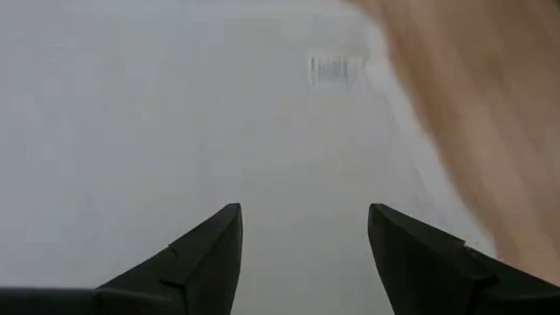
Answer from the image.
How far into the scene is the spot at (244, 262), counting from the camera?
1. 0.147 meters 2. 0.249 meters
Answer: 1. 0.147 meters
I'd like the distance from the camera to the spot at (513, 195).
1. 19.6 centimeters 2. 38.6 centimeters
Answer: 1. 19.6 centimeters
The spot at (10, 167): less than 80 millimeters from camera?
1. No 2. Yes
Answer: 1. No
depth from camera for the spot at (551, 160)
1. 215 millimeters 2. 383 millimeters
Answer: 1. 215 millimeters
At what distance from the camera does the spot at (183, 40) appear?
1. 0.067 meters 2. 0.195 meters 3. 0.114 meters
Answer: 2. 0.195 meters
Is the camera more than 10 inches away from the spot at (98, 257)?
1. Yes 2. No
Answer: 2. No
